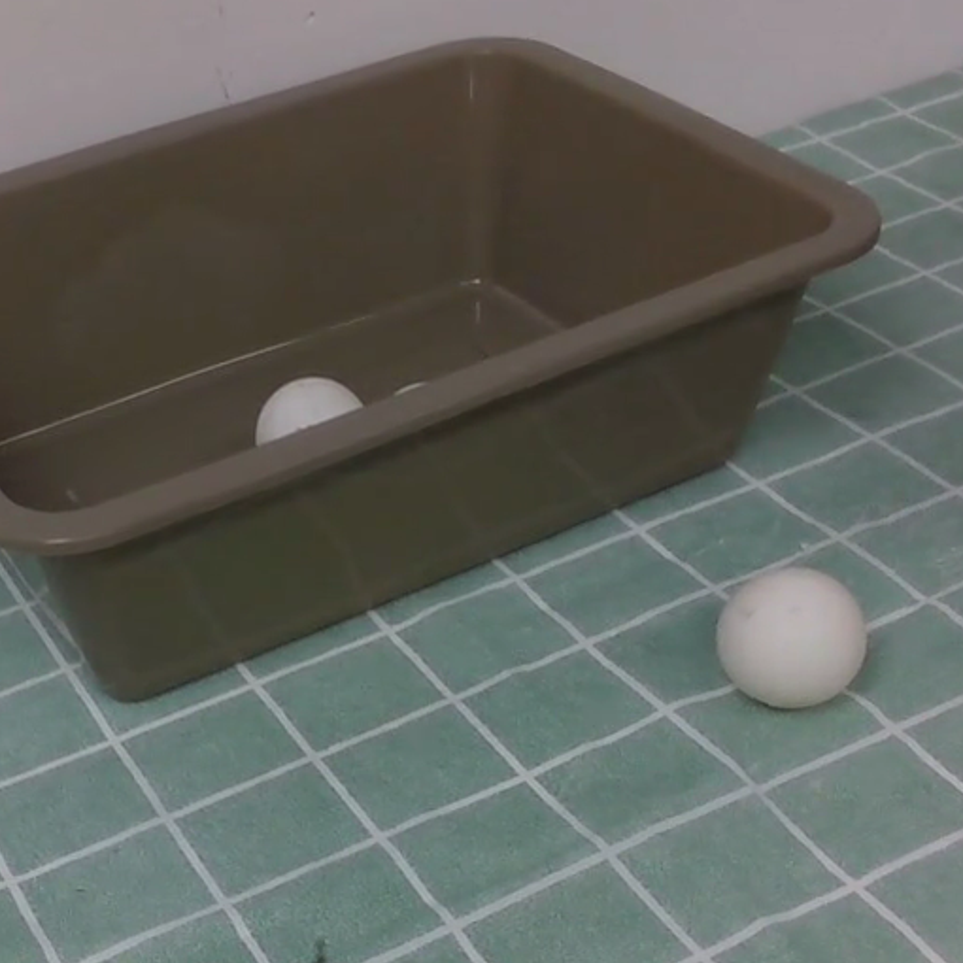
Am I right that the small matte white ball at pixel (x=792, y=618) is wider than 1.2 inches? Yes
Give me the range from the camera to the small matte white ball at pixel (x=792, y=618). Use inches. Leave out the unit. 19
